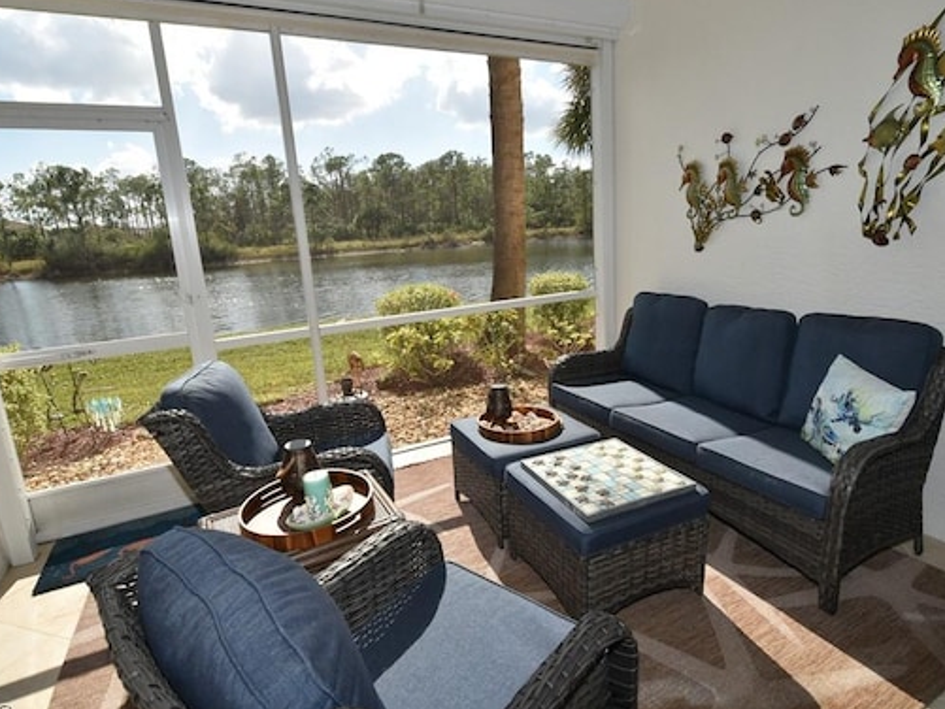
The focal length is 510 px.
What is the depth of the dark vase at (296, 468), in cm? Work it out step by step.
Edge pixels: (298, 438), (298, 501)
Real span ≈ 21.9 cm
Span in pixels = 501 − 438 = 63 px
Distance = focal length × real span / span in pixels = 510 × 21.9 / 63 = 177.3 cm
